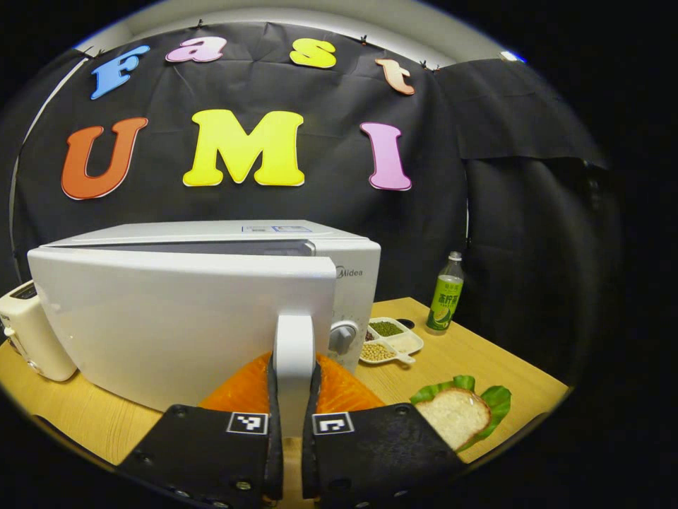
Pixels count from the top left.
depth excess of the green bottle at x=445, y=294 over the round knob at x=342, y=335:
7.5 inches
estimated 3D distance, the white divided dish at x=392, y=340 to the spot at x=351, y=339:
8.3 inches
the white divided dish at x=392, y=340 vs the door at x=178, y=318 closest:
the door
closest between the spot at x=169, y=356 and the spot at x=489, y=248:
the spot at x=169, y=356
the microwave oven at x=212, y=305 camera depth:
4.0 inches
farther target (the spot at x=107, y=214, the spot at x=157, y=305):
the spot at x=107, y=214
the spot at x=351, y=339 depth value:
9.2 inches
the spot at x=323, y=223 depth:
25.5 inches
